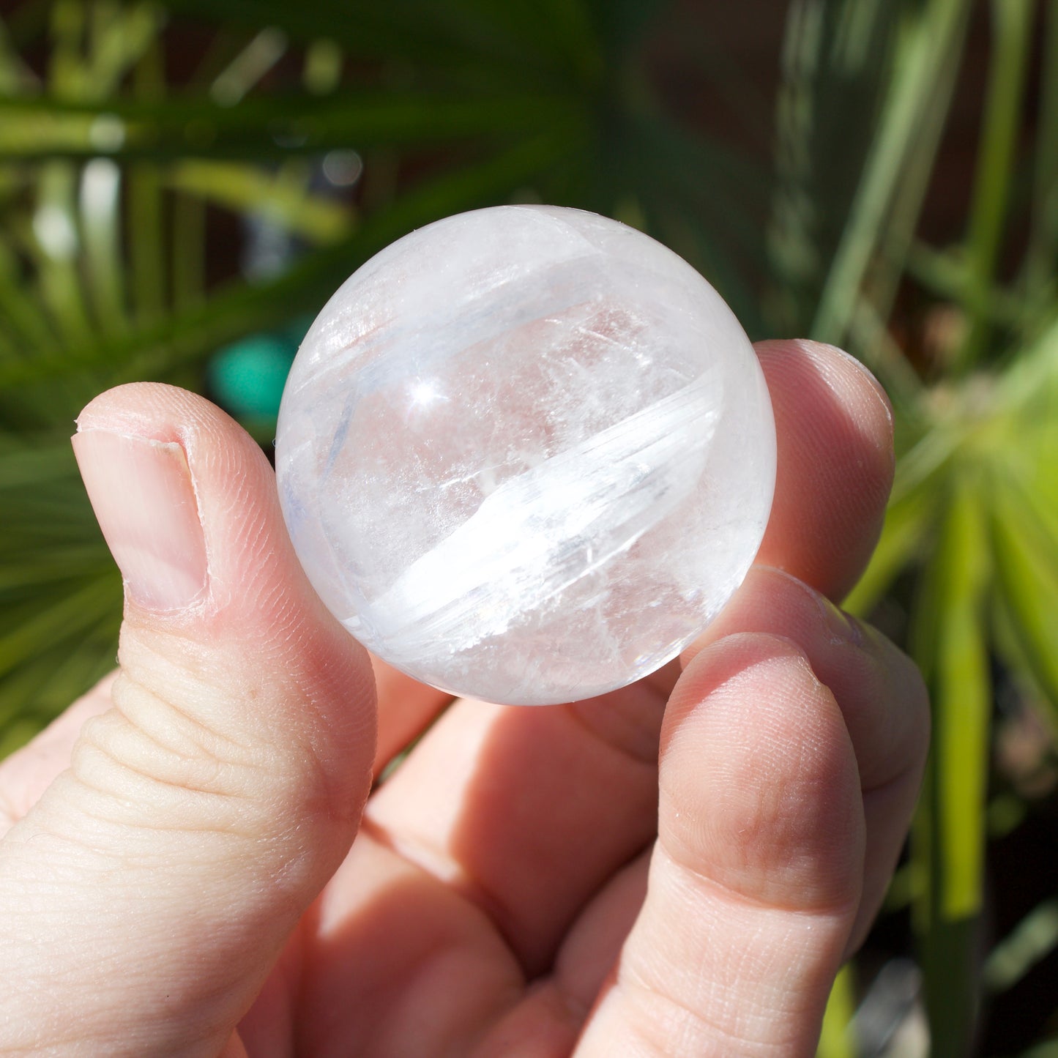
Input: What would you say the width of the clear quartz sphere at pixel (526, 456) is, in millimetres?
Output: The clear quartz sphere at pixel (526, 456): about 43 mm.
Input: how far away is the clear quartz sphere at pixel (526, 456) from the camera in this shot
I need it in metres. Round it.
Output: The depth is 0.12 m.
